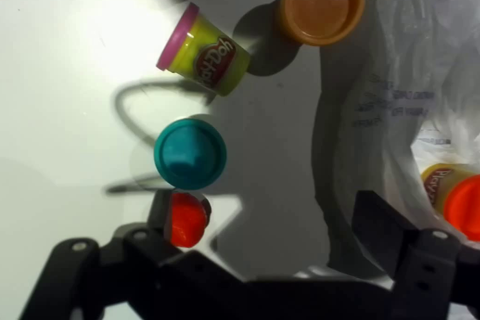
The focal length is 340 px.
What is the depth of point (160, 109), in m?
0.285
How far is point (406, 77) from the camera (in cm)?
25.7
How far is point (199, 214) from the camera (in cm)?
27.2
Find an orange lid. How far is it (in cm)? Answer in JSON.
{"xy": [321, 8], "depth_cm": 21.6}
